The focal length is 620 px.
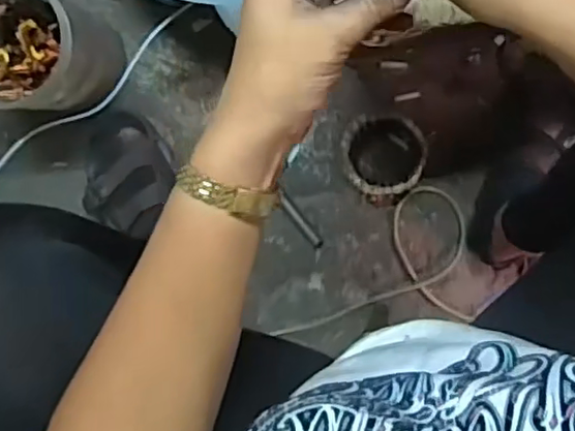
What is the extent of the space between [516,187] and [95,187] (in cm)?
50.4

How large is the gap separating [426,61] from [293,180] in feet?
0.74

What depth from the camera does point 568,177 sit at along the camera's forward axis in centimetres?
52.6

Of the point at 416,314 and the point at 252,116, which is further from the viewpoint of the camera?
the point at 416,314

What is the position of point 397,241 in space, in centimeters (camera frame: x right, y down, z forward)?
(14.3, 3.2, 79.1)

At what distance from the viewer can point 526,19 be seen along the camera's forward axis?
10.37 inches

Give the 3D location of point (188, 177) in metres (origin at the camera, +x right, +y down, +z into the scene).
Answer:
(-0.046, -0.020, 0.317)

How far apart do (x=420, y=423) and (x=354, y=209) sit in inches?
20.43

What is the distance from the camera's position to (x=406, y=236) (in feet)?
2.60

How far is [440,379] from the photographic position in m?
0.31

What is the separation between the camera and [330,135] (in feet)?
2.57

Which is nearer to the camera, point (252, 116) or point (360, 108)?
point (252, 116)

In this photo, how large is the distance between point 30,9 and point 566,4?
1.984 feet

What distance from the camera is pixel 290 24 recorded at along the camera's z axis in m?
0.30

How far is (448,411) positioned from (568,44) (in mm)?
179

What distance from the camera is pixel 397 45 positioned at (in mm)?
756

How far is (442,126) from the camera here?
2.505ft

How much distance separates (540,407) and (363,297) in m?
0.55

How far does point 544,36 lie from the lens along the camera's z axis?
0.871ft

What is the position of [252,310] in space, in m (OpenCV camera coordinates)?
(-0.039, 0.119, 0.826)
